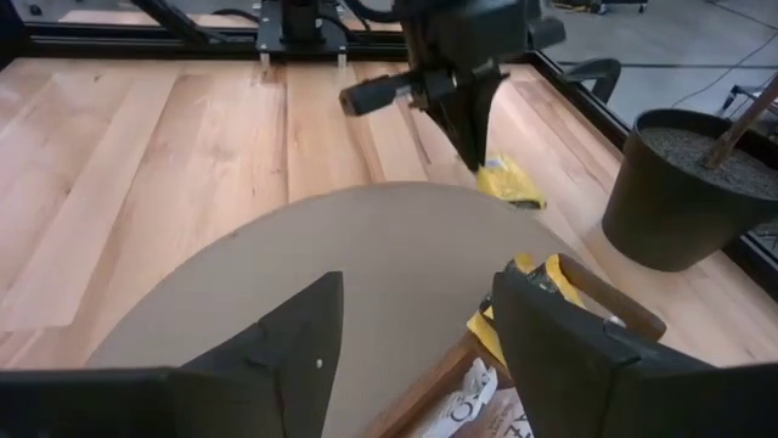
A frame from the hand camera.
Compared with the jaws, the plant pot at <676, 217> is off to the right.
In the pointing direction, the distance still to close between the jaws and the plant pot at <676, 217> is 7.0in.
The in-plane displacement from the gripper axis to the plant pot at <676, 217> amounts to 8.1in right and 1.7in down.
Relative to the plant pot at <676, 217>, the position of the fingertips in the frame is lower.
